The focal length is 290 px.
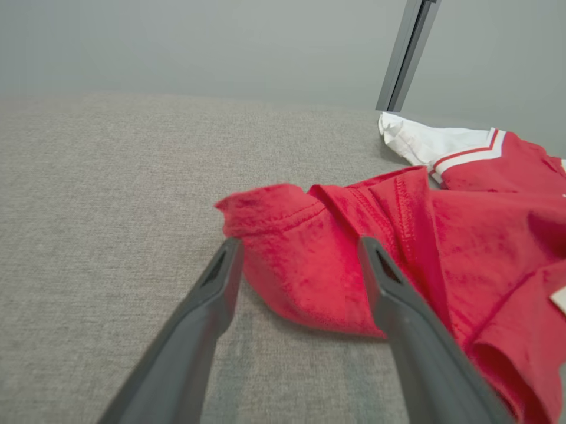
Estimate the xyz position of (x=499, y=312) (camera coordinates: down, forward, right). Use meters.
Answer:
(0.043, 0.115, 0.091)

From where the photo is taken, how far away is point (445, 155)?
0.726 feet

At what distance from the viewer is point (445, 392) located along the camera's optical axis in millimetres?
54

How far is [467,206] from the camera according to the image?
141 millimetres

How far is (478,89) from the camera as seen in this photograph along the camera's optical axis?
0.61m

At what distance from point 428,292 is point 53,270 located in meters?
0.18

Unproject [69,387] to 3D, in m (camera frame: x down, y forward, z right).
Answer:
(0.067, 0.115, -0.081)

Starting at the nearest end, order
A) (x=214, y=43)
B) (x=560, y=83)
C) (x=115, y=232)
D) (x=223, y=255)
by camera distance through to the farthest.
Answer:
(x=223, y=255)
(x=115, y=232)
(x=214, y=43)
(x=560, y=83)

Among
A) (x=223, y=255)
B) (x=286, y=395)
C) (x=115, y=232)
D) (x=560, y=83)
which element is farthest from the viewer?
(x=560, y=83)

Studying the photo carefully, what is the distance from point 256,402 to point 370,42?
61.3cm

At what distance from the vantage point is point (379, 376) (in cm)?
12.1

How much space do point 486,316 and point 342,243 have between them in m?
0.07

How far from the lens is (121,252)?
158 millimetres

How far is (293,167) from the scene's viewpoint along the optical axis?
0.736ft

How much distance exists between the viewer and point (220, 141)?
0.25m

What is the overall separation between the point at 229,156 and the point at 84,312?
13.8cm

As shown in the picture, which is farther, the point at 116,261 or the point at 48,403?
the point at 116,261

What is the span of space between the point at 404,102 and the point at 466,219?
581 mm

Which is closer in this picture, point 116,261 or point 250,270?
point 250,270

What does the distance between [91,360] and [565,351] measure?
0.666 ft

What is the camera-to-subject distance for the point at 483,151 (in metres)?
0.23

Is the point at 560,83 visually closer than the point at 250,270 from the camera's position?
No

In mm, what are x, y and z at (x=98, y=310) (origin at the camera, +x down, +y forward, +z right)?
(44, 136, -82)
